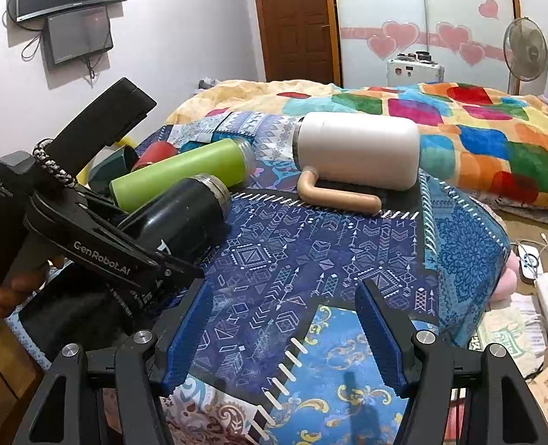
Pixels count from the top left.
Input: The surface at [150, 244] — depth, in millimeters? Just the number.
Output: 175
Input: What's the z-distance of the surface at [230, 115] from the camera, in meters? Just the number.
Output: 0.646
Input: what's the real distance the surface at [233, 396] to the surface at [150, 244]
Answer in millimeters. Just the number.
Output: 117
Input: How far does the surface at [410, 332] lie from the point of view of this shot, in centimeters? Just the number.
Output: 7.5
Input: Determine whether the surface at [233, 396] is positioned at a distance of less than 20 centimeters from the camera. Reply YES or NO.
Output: YES.
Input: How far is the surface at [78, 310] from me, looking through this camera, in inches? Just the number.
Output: 5.2
